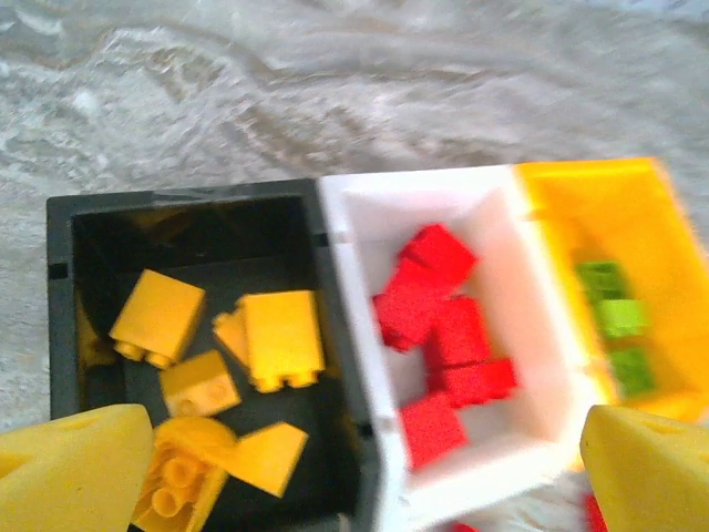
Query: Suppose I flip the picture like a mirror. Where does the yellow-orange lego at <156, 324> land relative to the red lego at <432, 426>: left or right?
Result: right
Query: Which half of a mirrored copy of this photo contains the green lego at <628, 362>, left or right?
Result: left
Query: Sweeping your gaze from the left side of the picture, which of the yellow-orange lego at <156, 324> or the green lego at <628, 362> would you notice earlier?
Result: the yellow-orange lego
